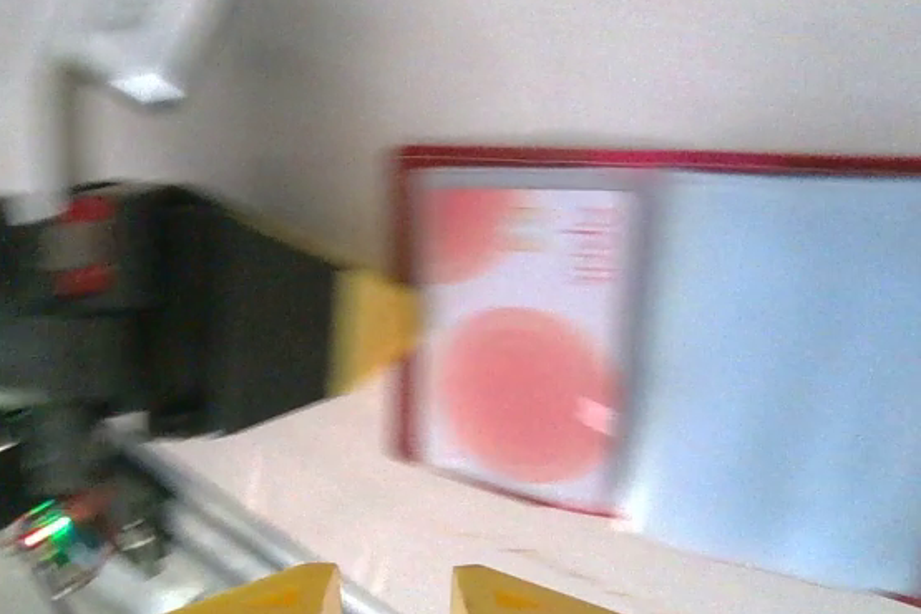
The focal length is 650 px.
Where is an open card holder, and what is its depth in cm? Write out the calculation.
Pixel: (656, 362)
Endpoints: (651, 537), (661, 152)
Size in pixels = √((661 − 651)² + (537 − 152)²) = 385 px
Real size ≈ 10.1 cm
Distance from the camera = focal length × real size ÷ size in pixels = 650 × 10.1 ÷ 385 = 17.1 cm
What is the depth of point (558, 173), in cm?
16.9
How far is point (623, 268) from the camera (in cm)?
16.1
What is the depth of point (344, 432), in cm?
24.8
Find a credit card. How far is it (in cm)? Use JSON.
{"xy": [523, 354], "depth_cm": 18.5}
